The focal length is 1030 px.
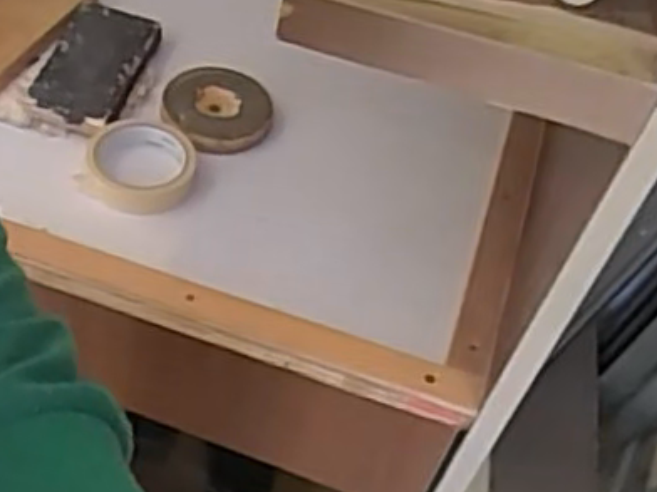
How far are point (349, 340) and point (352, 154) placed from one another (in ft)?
0.867

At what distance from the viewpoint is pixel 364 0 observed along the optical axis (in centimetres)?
57.0

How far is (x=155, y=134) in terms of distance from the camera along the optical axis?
897 mm

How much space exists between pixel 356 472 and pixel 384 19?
17.24 inches

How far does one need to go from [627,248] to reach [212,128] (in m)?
0.593

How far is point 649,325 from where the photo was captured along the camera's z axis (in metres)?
1.300

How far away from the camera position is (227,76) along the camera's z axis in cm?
96.5

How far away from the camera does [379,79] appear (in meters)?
0.957

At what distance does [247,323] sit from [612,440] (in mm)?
730

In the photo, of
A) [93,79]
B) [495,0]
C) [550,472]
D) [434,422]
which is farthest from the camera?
[550,472]

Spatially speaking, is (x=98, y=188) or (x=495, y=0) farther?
(x=98, y=188)

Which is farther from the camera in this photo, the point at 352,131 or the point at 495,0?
the point at 352,131

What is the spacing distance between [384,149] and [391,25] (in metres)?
0.427

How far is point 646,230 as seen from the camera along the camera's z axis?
1.255 m

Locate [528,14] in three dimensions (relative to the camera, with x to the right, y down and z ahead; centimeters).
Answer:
(10.3, -12.3, 58.0)

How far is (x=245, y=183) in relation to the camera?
0.908m

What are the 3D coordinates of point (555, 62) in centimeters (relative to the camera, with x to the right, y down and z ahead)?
(11.5, -9.6, 57.1)

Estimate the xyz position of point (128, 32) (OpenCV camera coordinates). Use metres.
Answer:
(-0.192, -0.206, 0.978)

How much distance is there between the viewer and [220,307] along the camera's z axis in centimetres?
79.2

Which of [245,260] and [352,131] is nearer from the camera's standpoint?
[245,260]

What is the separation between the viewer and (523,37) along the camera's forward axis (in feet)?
1.882

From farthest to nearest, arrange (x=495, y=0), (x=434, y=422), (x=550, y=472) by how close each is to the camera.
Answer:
(x=550, y=472), (x=434, y=422), (x=495, y=0)

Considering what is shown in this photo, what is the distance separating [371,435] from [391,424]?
0.029 metres
